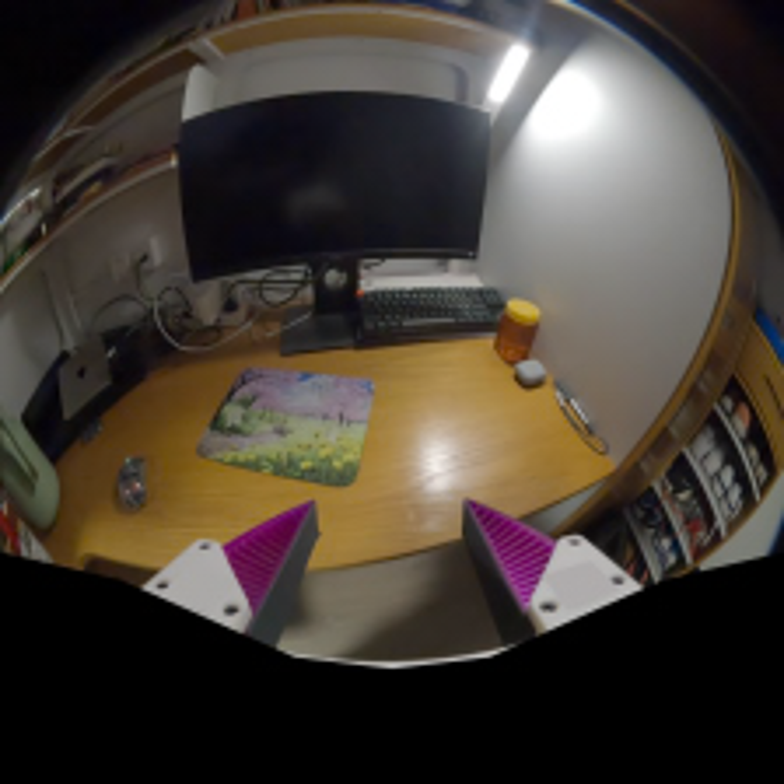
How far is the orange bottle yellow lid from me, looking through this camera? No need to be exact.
about 56 cm
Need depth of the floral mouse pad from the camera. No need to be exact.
about 46 cm
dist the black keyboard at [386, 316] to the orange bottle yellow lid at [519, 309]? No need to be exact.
about 27 cm
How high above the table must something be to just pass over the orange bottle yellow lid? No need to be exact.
about 12 cm
